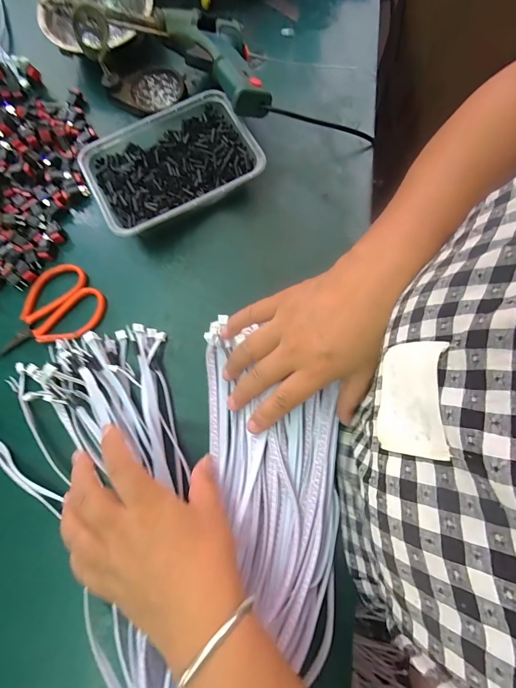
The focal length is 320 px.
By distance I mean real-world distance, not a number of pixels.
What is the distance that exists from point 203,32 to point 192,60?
0.036 m

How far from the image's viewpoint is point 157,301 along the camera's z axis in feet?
1.084

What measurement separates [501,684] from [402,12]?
916mm

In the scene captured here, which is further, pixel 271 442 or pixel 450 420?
pixel 271 442

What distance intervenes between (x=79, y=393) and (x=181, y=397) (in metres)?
0.093

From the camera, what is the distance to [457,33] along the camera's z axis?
67.0 cm

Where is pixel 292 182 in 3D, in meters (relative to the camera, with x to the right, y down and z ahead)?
(0.039, -0.179, 0.356)

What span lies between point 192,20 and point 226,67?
0.208ft

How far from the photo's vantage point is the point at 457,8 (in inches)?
24.33

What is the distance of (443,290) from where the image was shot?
0.560 feet

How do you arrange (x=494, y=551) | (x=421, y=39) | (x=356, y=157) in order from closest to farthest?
(x=494, y=551) < (x=356, y=157) < (x=421, y=39)

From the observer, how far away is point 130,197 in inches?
12.49

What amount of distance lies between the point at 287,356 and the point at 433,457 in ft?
0.386

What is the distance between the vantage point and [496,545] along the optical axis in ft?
0.412

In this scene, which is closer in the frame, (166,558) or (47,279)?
(166,558)

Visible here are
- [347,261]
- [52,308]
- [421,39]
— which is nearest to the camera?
[347,261]

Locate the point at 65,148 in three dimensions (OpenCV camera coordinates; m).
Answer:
(-0.211, -0.214, 0.353)

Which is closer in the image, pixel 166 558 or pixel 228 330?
pixel 166 558

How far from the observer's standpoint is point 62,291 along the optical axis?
330 millimetres

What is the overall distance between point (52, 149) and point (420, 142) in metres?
0.904

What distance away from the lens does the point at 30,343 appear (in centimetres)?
32.3

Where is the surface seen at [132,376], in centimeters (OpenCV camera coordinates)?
(-11.6, 3.0, 29.8)

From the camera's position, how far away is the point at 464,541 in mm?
133
